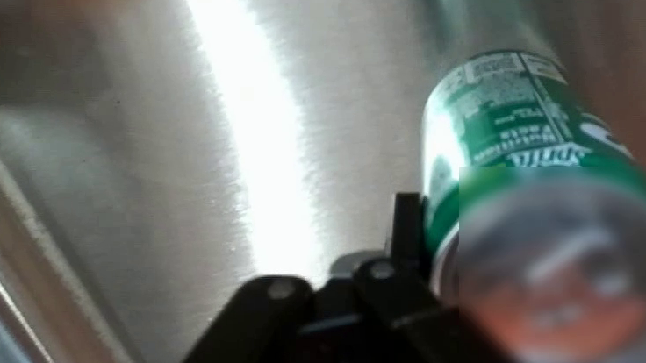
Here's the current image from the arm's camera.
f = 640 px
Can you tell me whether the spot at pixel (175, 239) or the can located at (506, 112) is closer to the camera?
The can located at (506, 112).
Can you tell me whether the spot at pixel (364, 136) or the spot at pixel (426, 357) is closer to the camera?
The spot at pixel (426, 357).
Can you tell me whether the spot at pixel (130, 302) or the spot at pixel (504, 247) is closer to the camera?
The spot at pixel (504, 247).
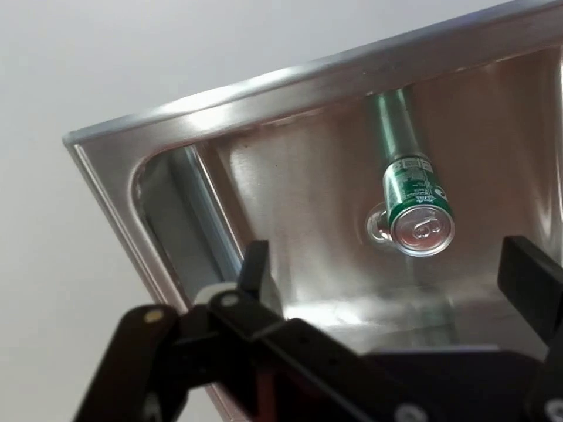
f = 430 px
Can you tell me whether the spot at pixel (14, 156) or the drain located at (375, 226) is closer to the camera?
The spot at pixel (14, 156).
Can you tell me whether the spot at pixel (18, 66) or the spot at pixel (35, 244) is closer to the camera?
The spot at pixel (18, 66).
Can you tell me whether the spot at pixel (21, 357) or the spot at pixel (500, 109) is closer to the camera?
The spot at pixel (500, 109).
